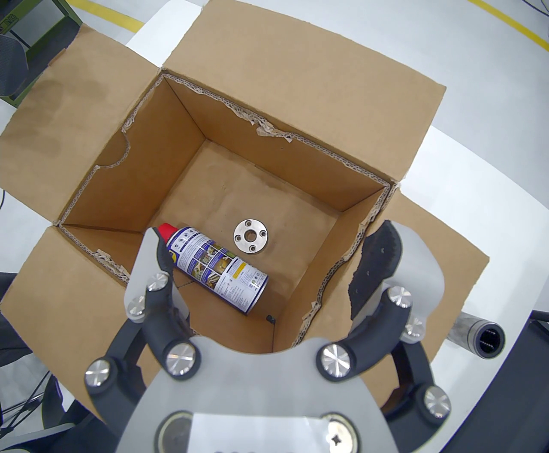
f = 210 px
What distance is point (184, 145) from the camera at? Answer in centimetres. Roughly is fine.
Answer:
Somewhere near 35 centimetres.
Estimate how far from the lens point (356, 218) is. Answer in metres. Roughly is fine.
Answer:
That's 0.24 metres.
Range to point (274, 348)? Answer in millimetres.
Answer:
Close to 237 millimetres.
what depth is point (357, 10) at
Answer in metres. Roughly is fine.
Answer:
About 1.20 metres.
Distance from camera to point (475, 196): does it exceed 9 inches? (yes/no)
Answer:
yes
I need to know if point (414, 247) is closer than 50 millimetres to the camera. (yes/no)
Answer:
no
